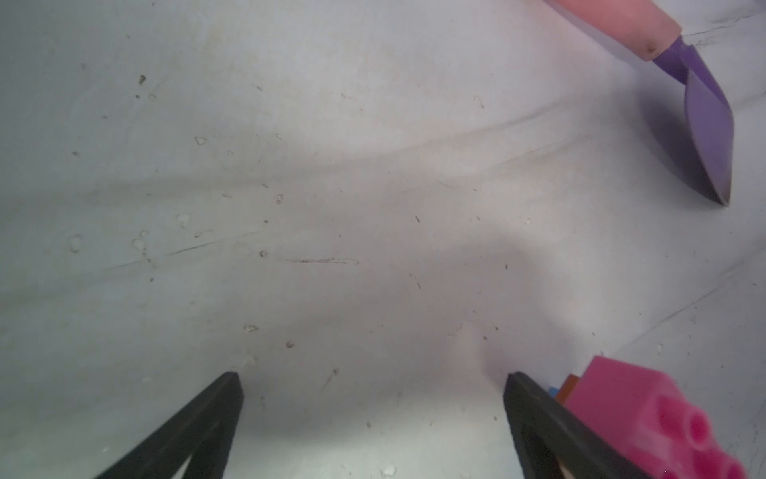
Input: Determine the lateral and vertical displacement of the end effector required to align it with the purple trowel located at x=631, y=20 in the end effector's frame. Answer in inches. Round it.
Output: 5 inches right and 5 inches up
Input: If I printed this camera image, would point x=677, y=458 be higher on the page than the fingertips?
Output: no
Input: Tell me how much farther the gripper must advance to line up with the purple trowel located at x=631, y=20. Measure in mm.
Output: 113 millimetres
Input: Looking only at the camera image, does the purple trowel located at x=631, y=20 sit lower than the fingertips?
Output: no
